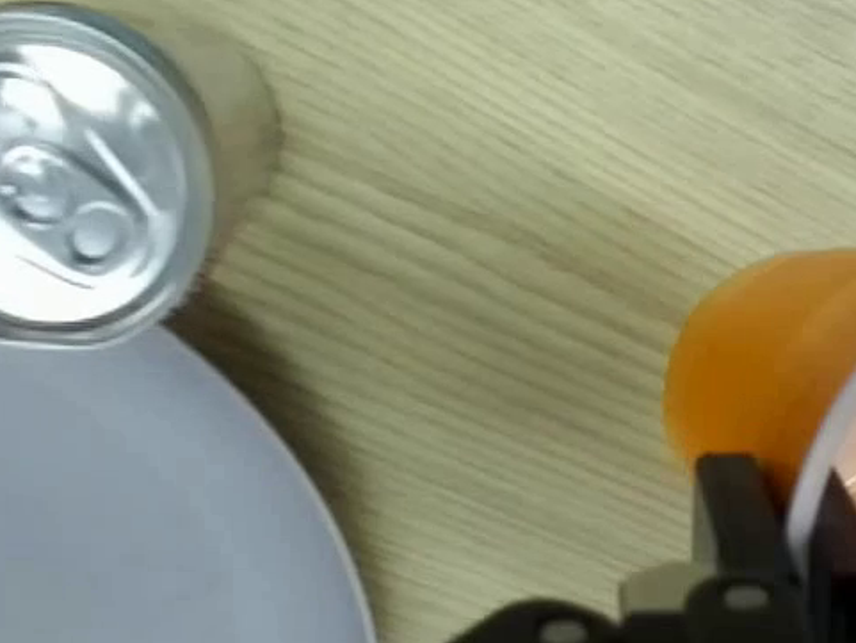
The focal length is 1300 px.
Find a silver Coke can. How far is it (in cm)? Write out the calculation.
Location: (70, 150)
Edges: (36, 341), (94, 13)
Span in pixels = sqrt((94 - 36)**2 + (341 - 13)**2) = 333 px
Real span ~ 5.4 cm
Distance from the camera = focal length * real span / span in pixels = 1300 * 5.4 / 333 = 21.1 cm
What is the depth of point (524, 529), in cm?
34.7
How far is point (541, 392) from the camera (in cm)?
33.6
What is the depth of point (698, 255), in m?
0.329
